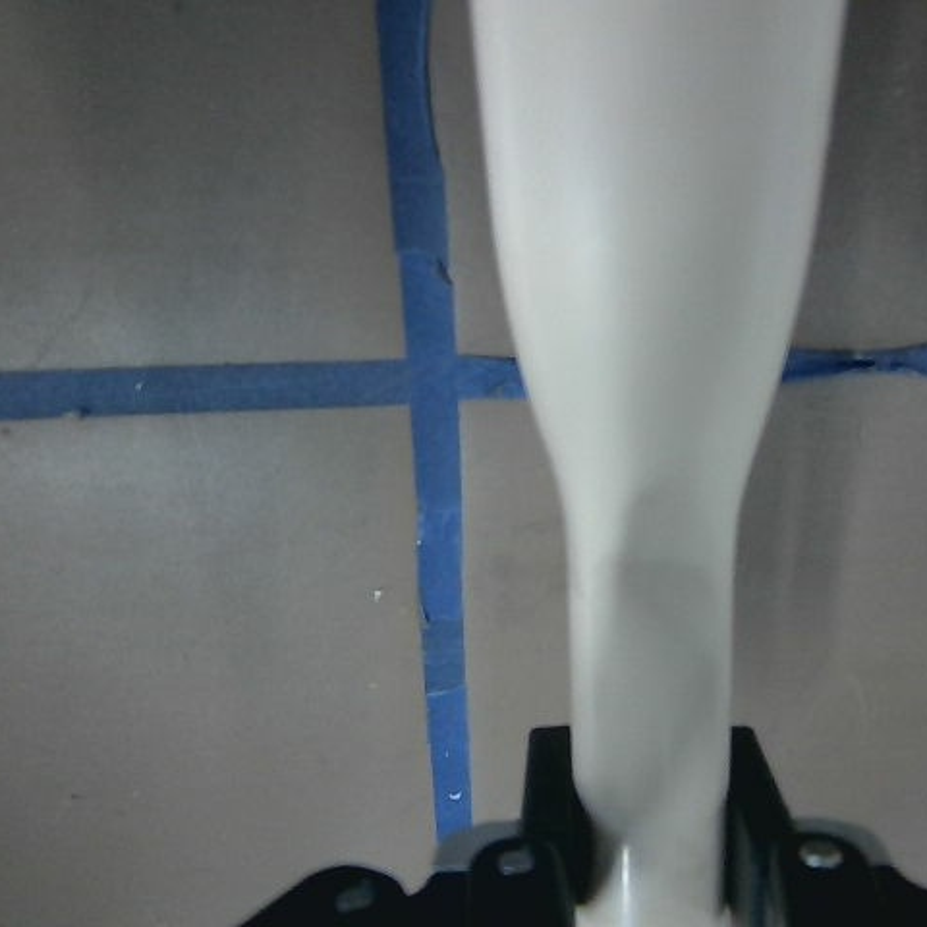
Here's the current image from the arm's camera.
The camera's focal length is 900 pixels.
Give the distance from the end effector fingertips to the brush seen at (651,389). In meters, please. Tell me briefly.
Answer: Looks like 0.078 metres.
